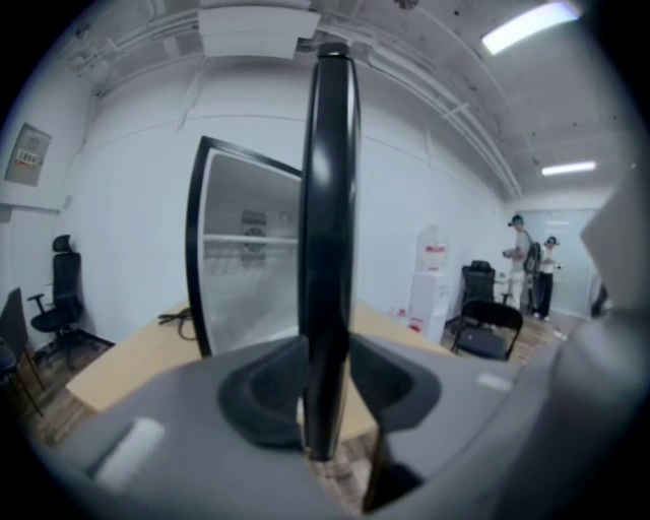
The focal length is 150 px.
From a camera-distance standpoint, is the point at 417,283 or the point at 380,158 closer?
the point at 380,158

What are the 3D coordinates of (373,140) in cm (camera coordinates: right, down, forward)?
(45.2, -119.1, 125.1)

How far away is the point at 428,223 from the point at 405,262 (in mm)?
568

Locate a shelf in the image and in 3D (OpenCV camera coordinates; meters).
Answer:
[249,240], at (-0.203, -0.054, 0.372)

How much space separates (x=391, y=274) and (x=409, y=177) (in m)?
1.075

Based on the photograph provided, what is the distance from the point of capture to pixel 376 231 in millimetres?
1315

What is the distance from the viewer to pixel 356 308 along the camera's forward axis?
28.77 inches

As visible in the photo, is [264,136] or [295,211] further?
[264,136]

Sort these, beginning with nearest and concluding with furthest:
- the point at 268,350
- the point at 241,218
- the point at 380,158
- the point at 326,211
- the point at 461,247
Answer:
the point at 268,350 → the point at 326,211 → the point at 241,218 → the point at 380,158 → the point at 461,247

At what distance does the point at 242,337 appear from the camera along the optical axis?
0.347 meters

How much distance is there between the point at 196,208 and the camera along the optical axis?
203 mm

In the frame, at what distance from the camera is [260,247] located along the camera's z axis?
50.9 cm

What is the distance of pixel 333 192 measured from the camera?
8.9 cm

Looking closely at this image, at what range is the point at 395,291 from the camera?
4.700ft

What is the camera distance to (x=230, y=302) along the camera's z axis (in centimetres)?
43.8

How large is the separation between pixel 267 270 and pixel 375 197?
1168 mm

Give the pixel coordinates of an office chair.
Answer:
[61, 296]

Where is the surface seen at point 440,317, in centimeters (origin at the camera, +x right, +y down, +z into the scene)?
(117.2, 58.7, 133.0)

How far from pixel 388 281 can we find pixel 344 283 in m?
1.429
